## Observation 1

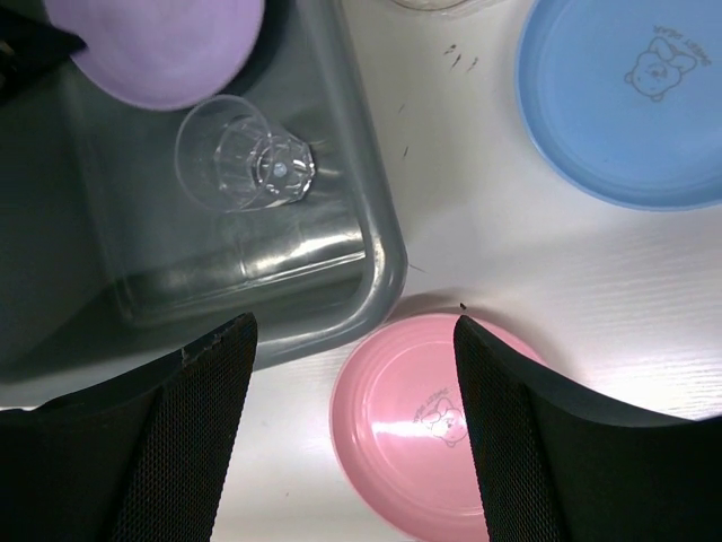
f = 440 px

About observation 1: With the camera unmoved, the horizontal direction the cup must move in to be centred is right.
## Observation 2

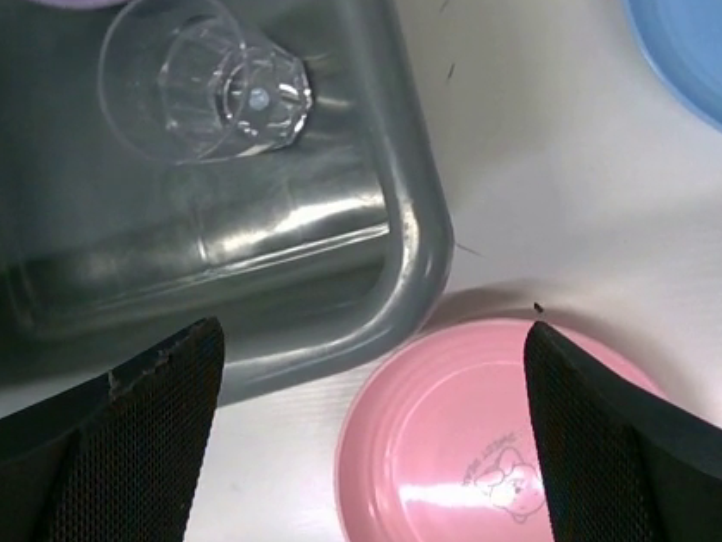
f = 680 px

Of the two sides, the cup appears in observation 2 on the left.
